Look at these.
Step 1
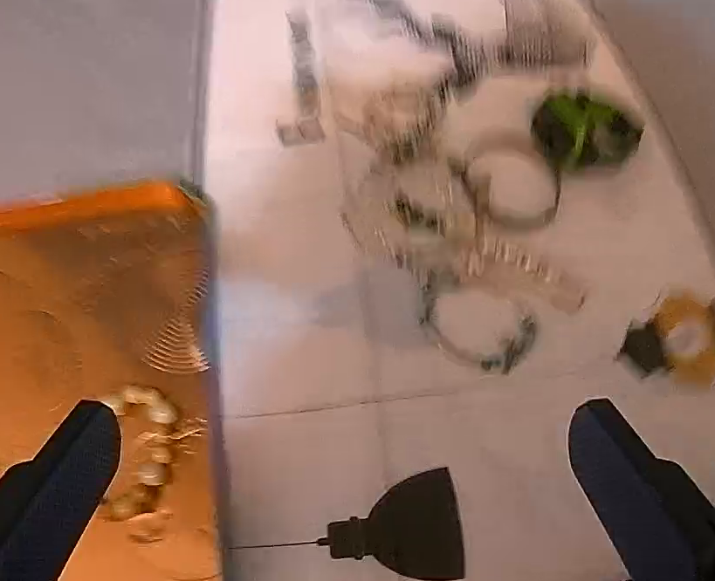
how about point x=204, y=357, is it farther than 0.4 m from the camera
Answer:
No
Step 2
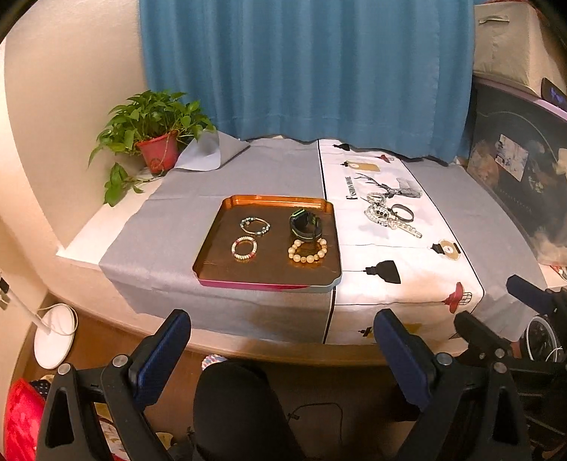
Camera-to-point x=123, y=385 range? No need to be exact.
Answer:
I'd say 0.05 m.
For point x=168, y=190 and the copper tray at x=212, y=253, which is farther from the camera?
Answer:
I think point x=168, y=190.
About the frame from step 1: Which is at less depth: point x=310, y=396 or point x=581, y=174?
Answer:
The nearer one is point x=310, y=396.
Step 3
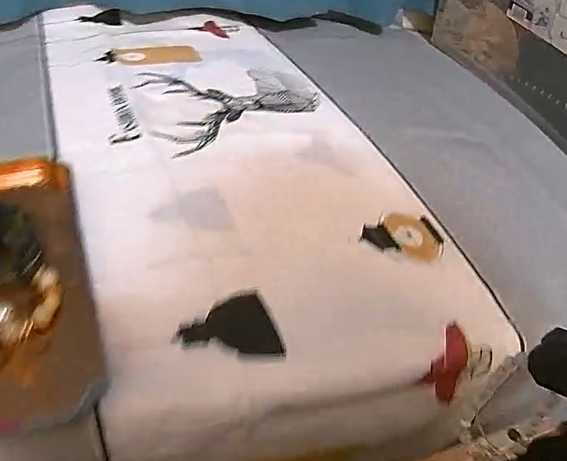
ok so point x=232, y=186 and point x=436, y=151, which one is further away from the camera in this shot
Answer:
The more distant is point x=436, y=151.
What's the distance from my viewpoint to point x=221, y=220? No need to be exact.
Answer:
0.40 m.
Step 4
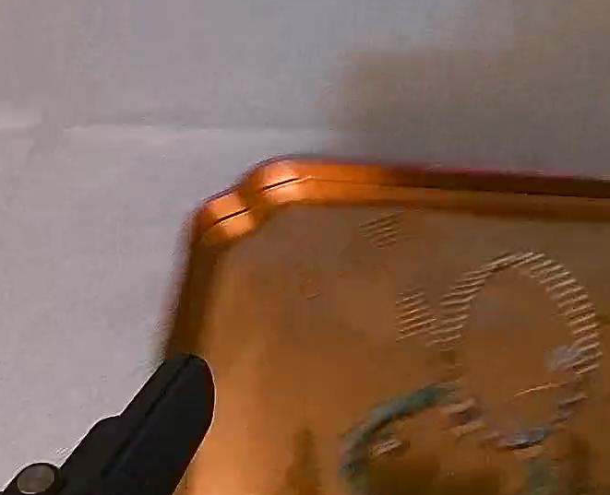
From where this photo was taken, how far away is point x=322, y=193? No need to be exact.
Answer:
It's roughly 0.20 m from the lens.
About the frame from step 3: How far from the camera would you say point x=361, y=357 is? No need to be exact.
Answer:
Point x=361, y=357 sits about 0.33 m away.
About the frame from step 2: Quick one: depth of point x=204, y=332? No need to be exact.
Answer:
0.63 m.
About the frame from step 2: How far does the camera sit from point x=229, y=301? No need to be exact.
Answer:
About 0.38 m.
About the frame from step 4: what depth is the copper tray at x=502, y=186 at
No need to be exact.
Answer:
Depth: 0.18 m.
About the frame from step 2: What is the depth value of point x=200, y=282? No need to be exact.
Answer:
I'd say 0.36 m.
